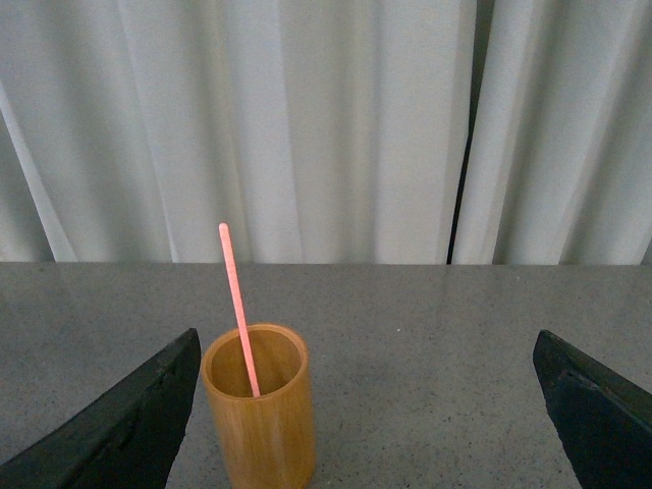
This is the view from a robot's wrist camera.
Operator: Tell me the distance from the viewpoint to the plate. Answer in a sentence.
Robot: I can't tell, because I don't see any plate.
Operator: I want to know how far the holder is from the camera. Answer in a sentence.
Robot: Along the camera's viewing axis, the holder is 27.9 cm out.
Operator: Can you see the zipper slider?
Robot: No.
